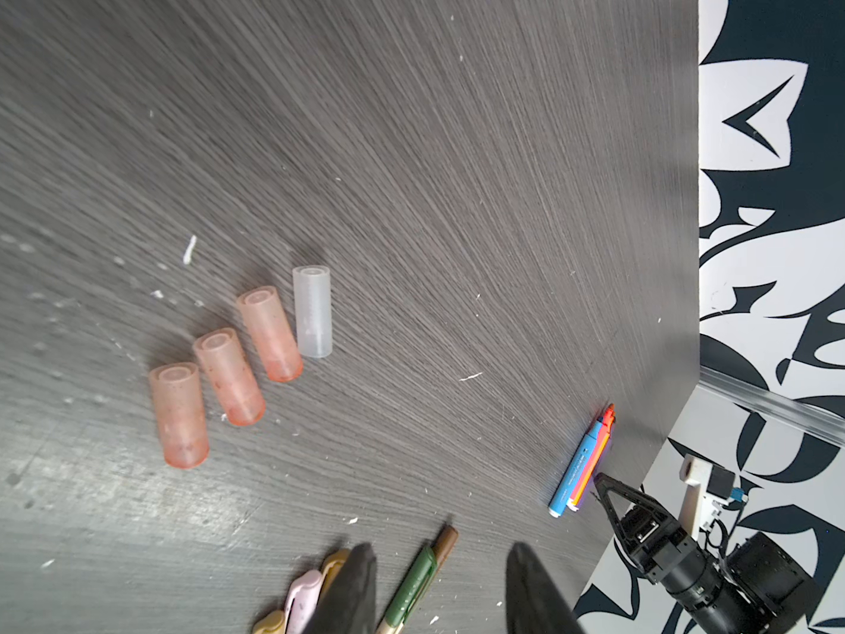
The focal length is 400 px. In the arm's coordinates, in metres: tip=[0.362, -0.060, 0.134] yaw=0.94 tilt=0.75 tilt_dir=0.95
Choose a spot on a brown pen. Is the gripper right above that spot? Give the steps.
Brown pen: at (449, 534)
Where the gripper would land: (258, 385)
Error right in the picture ≈ 0.118 m
Error up in the picture ≈ -0.184 m
Picture right, in the arm's axes = (cos(yaw), sin(yaw)) = (cos(0.94), sin(0.94)) = (0.590, 0.808)
Picture up, in the arm's axes = (-sin(yaw), cos(yaw)) = (-0.808, 0.590)
Move = error right × picture right + error up × picture up = 0.118 × (0.590, 0.808) + (-0.184) × (-0.808, 0.590) = (0.218, -0.013) m
Goal = tip + move = (0.362, -0.060) + (0.218, -0.013) = (0.580, -0.073) m
Distance to move = √(0.218² + (-0.013)²) = 0.218 m
Lined up (within 0.02 m)? 0.218 ≥ 0.02, so no
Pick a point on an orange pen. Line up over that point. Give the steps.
Orange pen: at (608, 415)
Where the gripper would land: (258, 385)
Error right in the picture ≈ 0.379 m
Error up in the picture ≈ -0.201 m
Picture right, in the arm's axes = (cos(yaw), sin(yaw)) = (cos(0.94), sin(0.94)) = (0.590, 0.808)
Picture up, in the arm's axes = (-sin(yaw), cos(yaw)) = (-0.808, 0.590)
Move = error right × picture right + error up × picture up = 0.379 × (0.590, 0.808) + (-0.201) × (-0.808, 0.590) = (0.386, 0.188) m
Goal = tip + move = (0.362, -0.060) + (0.386, 0.188) = (0.748, 0.128) m
Distance to move = √(0.386² + 0.188²) = 0.429 m
Lined up to begin with (within 0.02 m)? 0.429 ≥ 0.02, so no
